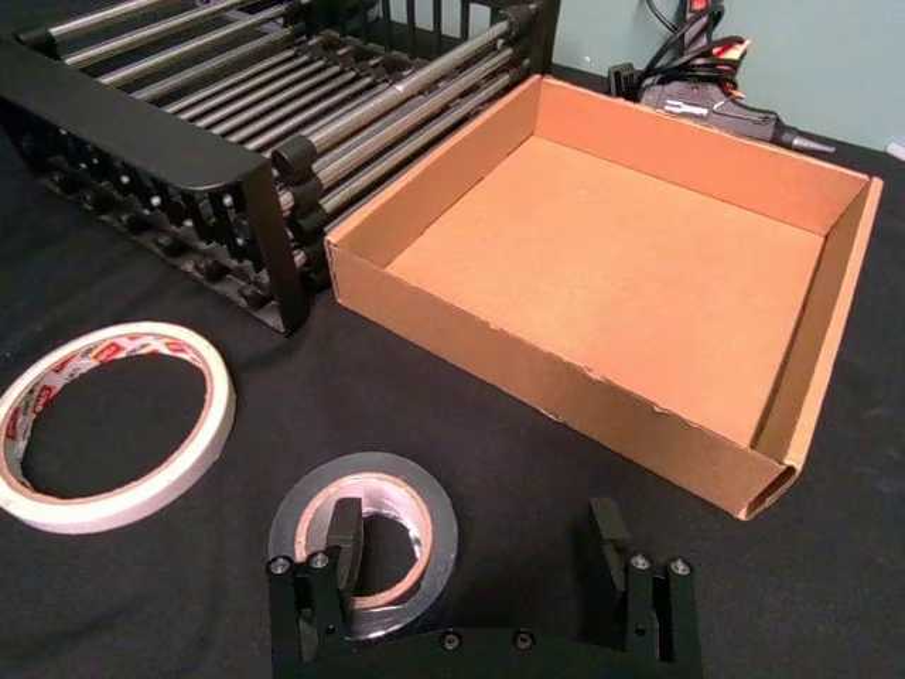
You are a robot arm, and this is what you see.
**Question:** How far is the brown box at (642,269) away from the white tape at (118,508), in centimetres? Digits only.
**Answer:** 25.8

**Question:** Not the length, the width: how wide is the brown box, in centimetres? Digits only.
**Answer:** 20.2

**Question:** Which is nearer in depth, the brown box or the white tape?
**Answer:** white tape

